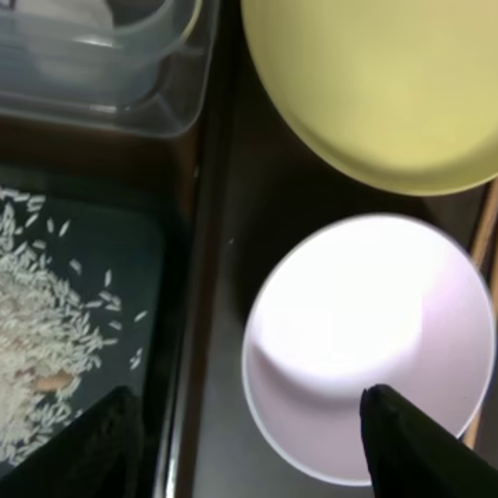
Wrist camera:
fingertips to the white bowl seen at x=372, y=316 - 0.161m
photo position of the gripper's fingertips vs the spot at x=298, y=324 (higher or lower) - lower
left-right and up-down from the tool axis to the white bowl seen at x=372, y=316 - right by 0.067m, down by 0.066m
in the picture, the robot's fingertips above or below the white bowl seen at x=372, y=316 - below
